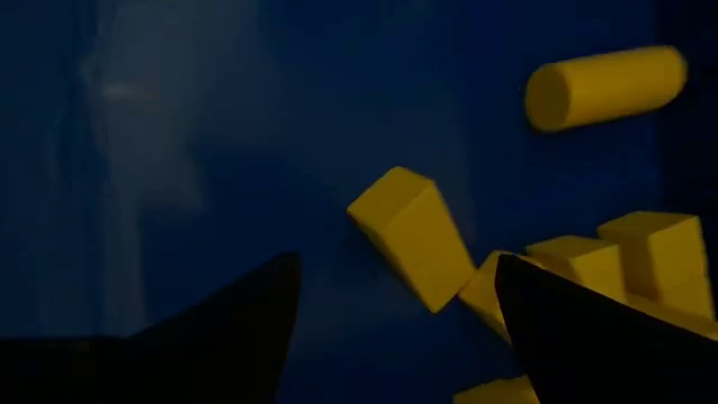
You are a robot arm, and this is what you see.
Query: If the camera had to dodge the yellow cylinder seen at (587, 90), which way should it dodge, left or right?
Result: left
Query: Scanning the photo bottom row first and moving up, which gets encountered later, the yellow wedge-shaped block seen at (659, 237) or the yellow cylinder seen at (587, 90)?
Result: the yellow cylinder
